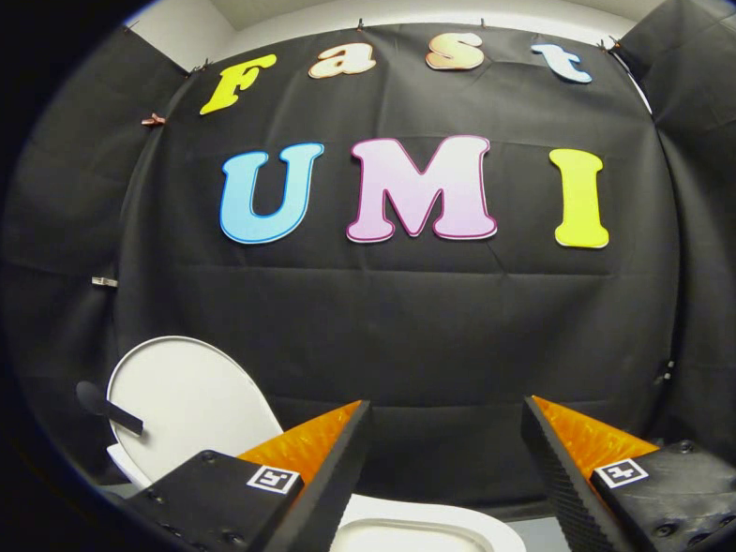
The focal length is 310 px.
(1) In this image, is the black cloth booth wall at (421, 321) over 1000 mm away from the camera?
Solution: no
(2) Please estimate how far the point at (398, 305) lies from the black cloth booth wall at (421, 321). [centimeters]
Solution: 6.7
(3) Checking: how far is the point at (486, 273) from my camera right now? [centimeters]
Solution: 65.7
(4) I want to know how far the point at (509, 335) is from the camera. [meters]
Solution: 0.635
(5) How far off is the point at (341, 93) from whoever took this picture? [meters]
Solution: 0.787
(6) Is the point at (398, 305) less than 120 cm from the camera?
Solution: yes
